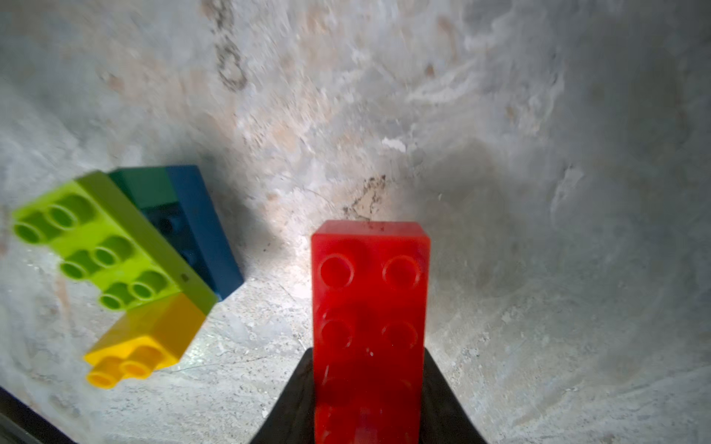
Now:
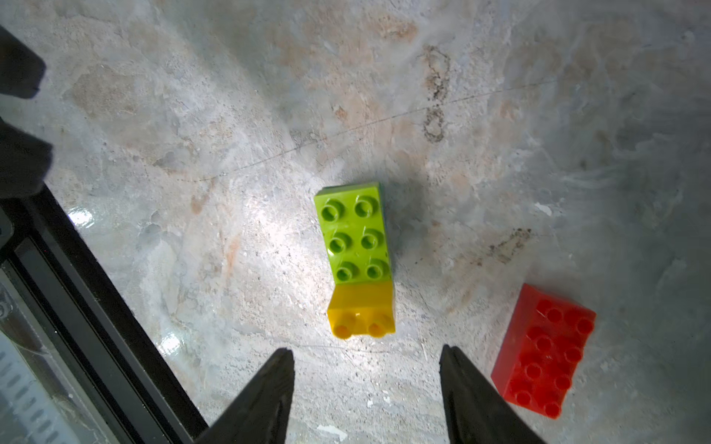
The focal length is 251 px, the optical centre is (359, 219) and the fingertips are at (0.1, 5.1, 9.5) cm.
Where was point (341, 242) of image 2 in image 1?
[76, 265]
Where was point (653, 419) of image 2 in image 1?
[571, 361]
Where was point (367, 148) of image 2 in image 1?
[161, 121]
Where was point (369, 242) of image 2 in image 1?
[111, 256]
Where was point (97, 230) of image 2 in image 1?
out of view
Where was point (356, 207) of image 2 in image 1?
[56, 218]
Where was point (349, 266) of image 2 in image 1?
[116, 289]
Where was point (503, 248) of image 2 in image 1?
[358, 208]
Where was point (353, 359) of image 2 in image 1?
[232, 373]
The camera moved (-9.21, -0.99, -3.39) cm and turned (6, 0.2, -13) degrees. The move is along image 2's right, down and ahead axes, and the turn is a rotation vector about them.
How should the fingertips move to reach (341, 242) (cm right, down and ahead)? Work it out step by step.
Match in image 1: (76, 265)
Lens distortion: small
With the camera's turn undone = (76, 265) rotated by (-6, -0.2, 13) degrees = (65, 226)
Parallax in x = 65 − 341 = -276 px
Pixels from centre = 65 − 359 = -294 px
Depth = (focal length × move right − pixels from centre × move ahead) ÷ parallax = (251 × (-9.21) − (-294) × (-3.39)) ÷ (-276) = (-2311.71 − 996.66) ÷ (-276) = -3308.37 ÷ (-276) = 12.0 cm
Right of the camera = (x − centre x) × depth ÷ focal length = (341 − 359) × 12.0 ÷ 251 = -0.9 cm
Down from the camera = (y − centre y) × depth ÷ focal length = (242 − 219) × 12.0 ÷ 251 = 1.1 cm
From the fingertips = (right, down, depth) − fingertips = (-0.9, 1.1, 12.0) − (0.1, 5.1, 9.5) = (-1.0, -4.0, 2.5) cm
Would closing now pinch that exact spot? no
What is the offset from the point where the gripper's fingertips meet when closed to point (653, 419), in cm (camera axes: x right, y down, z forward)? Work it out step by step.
Match in image 1: (571, 361)
Lens distortion: small
With the camera's turn undone = (571, 361) rotated by (-6, -0.2, 13) degrees = (543, 446)
Parallax in x = 543 − 653 = -110 px
Pixels from centre = 543 − 359 = 184 px
Depth = (focal length × move right − pixels from centre × move ahead) ÷ parallax = (251 × (-9.21) − 184 × (-3.39)) ÷ (-110) = (-2311.71 − (-623.76)) ÷ (-110) = -1687.95 ÷ (-110) = 15.3 cm
Right of the camera ≈ 18.1 cm
Down from the camera ≈ 11.4 cm
From the fingertips = (right, down, depth) − fingertips = (18.1, 11.4, 15.3) − (0.1, 5.1, 9.5) = (18.0, 6.3, 5.8) cm
Would closing now pinch that exact spot? no
